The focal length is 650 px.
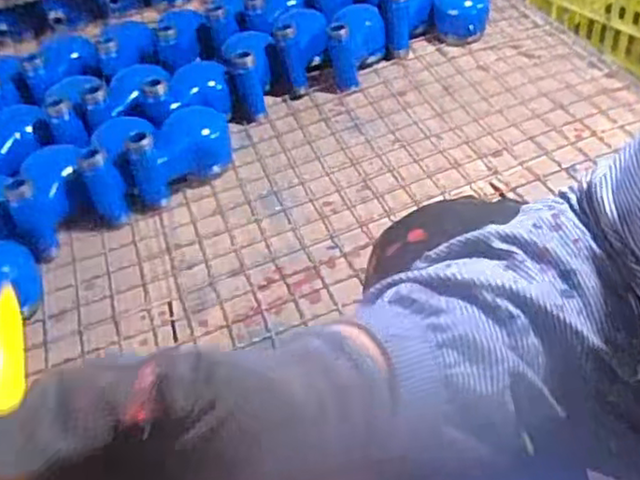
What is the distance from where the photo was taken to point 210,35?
2.992 ft

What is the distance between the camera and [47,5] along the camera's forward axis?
1.026 metres

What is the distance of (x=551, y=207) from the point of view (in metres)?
0.335

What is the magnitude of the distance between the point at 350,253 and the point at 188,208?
0.723ft

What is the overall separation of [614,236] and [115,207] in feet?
2.014

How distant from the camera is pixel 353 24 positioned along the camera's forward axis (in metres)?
0.903

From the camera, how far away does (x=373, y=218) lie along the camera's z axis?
2.454 feet

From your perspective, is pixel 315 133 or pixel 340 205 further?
pixel 315 133

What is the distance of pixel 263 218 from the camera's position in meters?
0.776

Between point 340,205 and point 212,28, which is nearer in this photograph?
point 340,205

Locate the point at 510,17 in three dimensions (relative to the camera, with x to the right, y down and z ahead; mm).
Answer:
(299, -348, 971)

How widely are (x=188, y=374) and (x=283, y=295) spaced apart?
0.474m

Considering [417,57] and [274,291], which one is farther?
[417,57]

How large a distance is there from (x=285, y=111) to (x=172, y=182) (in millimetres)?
195

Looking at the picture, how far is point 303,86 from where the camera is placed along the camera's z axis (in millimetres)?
915

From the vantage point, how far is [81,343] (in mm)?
690

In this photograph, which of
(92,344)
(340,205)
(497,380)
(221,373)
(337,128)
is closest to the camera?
(221,373)

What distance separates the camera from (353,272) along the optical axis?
0.690 metres

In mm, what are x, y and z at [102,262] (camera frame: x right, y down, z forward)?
(-241, 23, 768)

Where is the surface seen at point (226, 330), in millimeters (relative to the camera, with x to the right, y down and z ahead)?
(-88, 87, 663)

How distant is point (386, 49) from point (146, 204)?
398mm

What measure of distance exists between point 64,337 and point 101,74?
0.374 metres

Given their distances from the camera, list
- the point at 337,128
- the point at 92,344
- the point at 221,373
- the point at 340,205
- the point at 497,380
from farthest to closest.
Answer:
the point at 337,128, the point at 340,205, the point at 92,344, the point at 497,380, the point at 221,373
